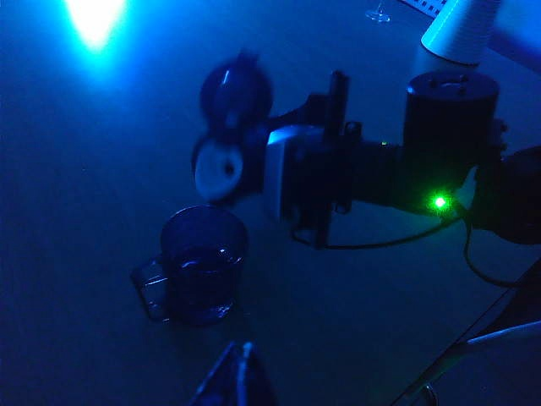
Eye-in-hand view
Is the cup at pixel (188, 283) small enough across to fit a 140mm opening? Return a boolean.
True

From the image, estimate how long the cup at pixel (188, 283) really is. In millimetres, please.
121mm.

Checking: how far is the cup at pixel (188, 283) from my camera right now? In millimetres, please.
331mm.

